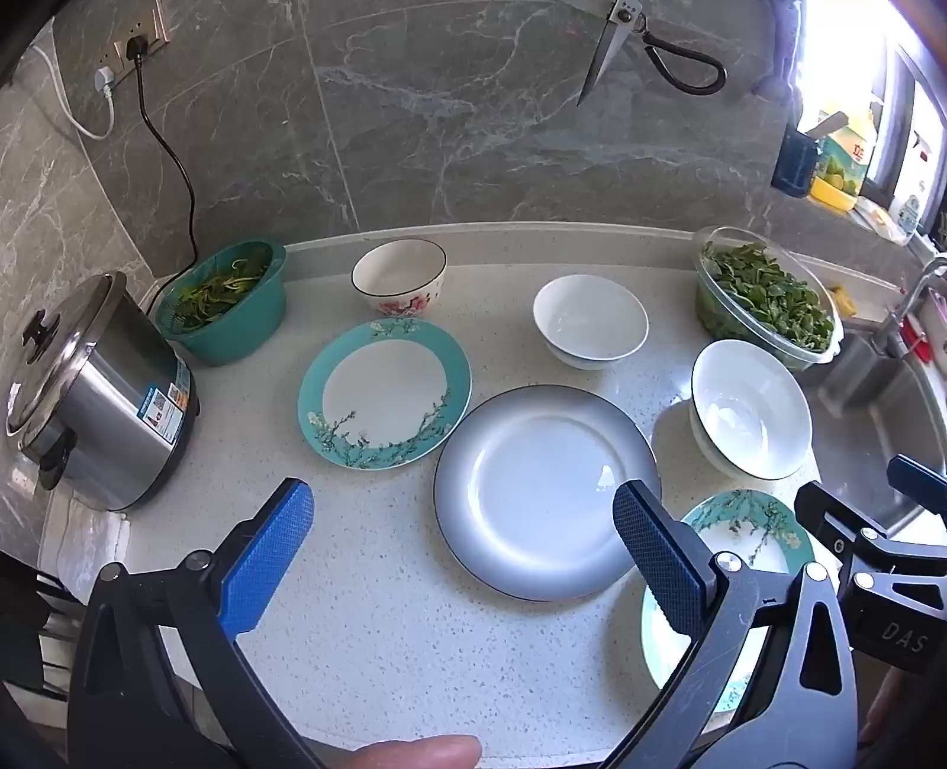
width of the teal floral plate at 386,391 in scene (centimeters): 19.9
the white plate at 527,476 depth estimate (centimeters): 33.7
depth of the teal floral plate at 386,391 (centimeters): 40.4
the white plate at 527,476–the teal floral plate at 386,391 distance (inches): 7.1
